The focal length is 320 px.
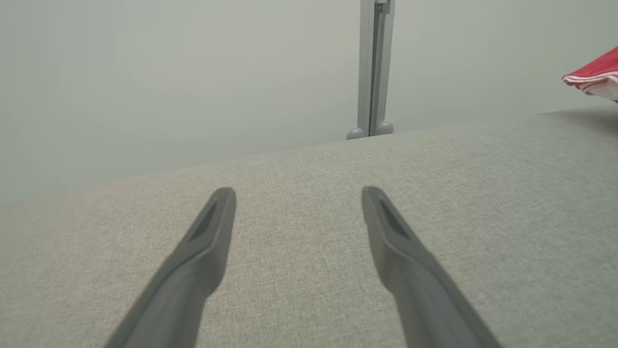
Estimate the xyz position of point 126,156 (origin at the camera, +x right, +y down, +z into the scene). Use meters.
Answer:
(-0.360, -0.034, 0.621)

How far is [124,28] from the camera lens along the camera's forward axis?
49.8 cm

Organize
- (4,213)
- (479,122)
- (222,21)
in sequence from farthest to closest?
(222,21) → (479,122) → (4,213)

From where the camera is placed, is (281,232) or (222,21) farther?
(222,21)

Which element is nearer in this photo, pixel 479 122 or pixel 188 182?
pixel 188 182

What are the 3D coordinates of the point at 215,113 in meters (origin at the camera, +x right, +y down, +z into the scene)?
(-0.182, -0.117, 0.617)

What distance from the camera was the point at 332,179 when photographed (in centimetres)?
30.2

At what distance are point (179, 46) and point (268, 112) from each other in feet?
0.665

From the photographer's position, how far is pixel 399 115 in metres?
0.741

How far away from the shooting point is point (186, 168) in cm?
37.3

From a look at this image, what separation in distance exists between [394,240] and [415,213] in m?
0.176

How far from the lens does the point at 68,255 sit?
242 millimetres

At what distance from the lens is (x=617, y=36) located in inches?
29.24

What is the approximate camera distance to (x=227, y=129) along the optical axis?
64.2cm

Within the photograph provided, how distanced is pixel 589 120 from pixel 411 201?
12.08 inches

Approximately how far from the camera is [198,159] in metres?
0.658

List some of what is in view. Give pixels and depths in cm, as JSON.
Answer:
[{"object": "grey upright post", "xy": [375, 31], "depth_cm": 61.8}]

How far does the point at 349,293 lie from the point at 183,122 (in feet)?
1.726
